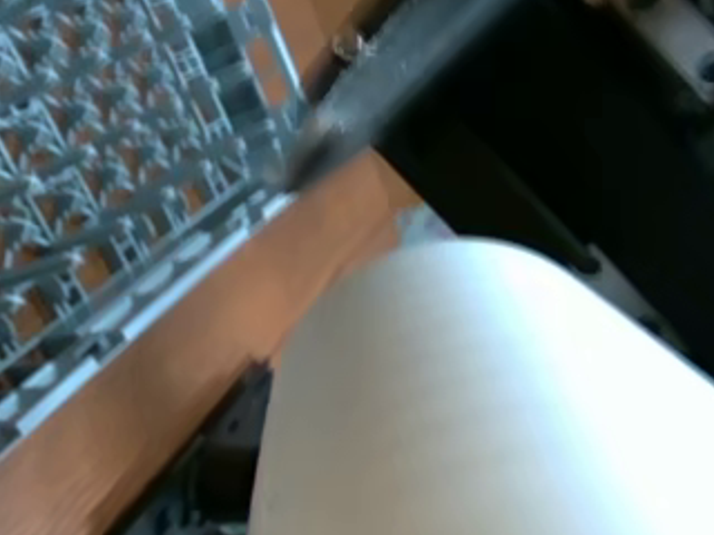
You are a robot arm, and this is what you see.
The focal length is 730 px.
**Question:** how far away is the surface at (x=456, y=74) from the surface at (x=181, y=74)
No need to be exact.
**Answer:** 54 cm

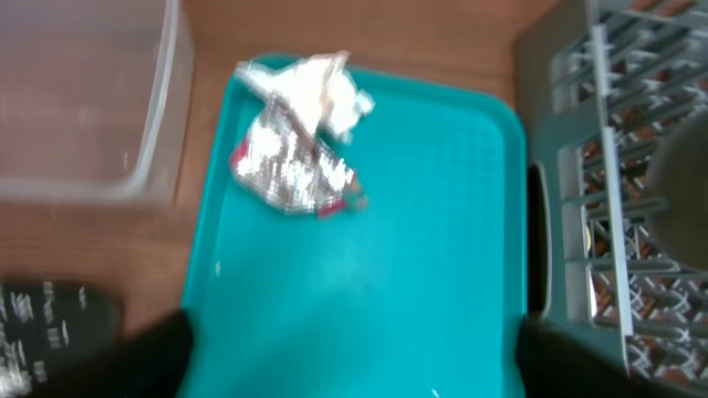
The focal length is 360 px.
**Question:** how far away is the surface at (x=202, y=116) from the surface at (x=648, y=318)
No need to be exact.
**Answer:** 48 cm

